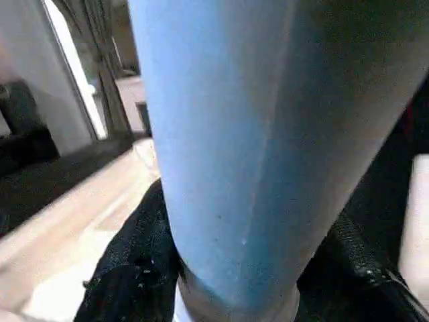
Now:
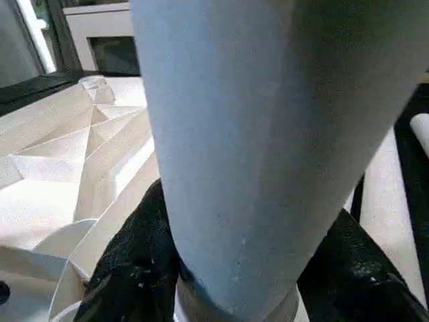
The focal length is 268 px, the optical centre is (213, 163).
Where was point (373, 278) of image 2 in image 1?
on the gripper
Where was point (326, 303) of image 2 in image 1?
on the gripper
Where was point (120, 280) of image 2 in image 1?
on the gripper
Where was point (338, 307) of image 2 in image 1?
on the gripper
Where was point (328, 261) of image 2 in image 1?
on the gripper
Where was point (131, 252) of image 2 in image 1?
on the gripper
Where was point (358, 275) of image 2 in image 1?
on the gripper
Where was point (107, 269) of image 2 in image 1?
on the gripper
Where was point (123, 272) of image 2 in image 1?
on the gripper
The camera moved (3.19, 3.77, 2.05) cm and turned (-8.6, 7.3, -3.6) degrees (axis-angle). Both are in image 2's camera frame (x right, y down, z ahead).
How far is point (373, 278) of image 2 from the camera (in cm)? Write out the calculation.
Same point in image 1: it moves with the camera, so can't triangulate
Depth by eye: about 6.7 cm
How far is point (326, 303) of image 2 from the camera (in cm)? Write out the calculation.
Same point in image 1: it moves with the camera, so can't triangulate
Depth by eye: about 7.8 cm
